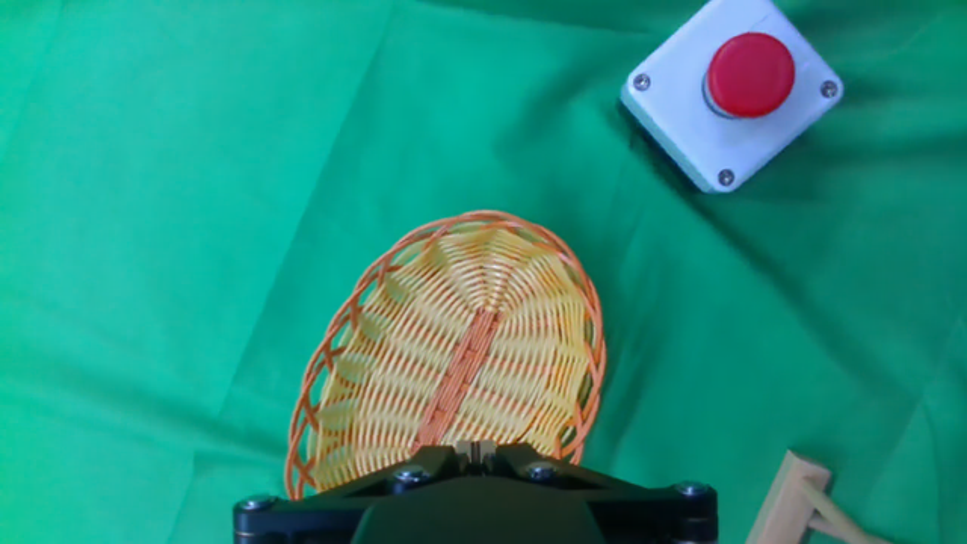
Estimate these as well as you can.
distance from camera to the rack?
Answer:
14.8 in.
Test: the red button width greater than 2 in?
Answer:
no
Say the depth of the red button.
Answer:
Looks like 11.1 in.
So how far is the dish located at (452, 348) from the red button located at (732, 91)?
Answer:
approx 7.8 in
